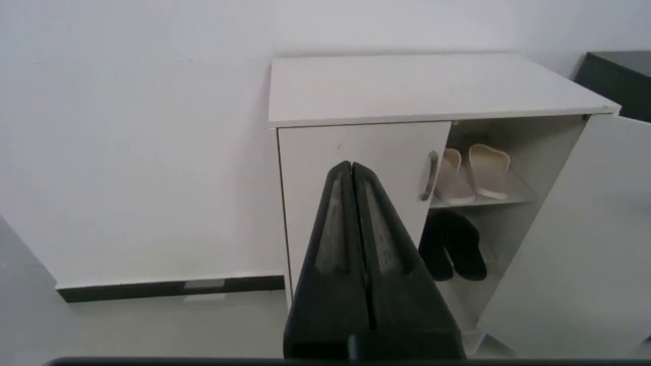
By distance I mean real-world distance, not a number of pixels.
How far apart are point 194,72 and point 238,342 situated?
734 millimetres

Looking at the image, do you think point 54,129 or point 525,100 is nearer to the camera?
point 525,100

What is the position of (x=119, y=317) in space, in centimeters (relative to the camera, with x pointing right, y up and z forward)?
(-60.4, -38.7, 98.6)

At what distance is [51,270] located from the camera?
0.935 meters

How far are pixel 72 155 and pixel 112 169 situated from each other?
0.081 metres

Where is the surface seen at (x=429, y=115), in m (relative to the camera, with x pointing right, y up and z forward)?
(0.157, 0.106, 0.488)

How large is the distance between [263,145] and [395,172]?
34.9cm

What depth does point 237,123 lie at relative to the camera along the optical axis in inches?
29.27

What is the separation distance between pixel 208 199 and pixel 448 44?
0.671 metres

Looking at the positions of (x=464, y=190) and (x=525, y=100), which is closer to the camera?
(x=525, y=100)

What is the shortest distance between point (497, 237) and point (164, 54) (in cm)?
82.2

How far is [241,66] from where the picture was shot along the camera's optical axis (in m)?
0.671

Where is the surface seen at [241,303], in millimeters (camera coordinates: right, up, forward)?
(-256, -365, 1050)

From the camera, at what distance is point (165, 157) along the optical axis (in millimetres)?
771

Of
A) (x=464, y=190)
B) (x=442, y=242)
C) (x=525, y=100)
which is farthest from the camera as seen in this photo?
(x=442, y=242)

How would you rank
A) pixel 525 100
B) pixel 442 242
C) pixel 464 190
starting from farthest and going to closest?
pixel 442 242 → pixel 464 190 → pixel 525 100

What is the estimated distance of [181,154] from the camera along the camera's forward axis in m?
0.771

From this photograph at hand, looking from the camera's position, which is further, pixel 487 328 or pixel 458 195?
pixel 487 328

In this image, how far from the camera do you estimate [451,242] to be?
0.831 meters

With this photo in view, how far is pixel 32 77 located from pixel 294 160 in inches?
21.77

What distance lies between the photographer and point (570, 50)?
735mm

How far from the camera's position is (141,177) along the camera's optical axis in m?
0.796

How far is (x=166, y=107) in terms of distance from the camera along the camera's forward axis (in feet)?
2.298
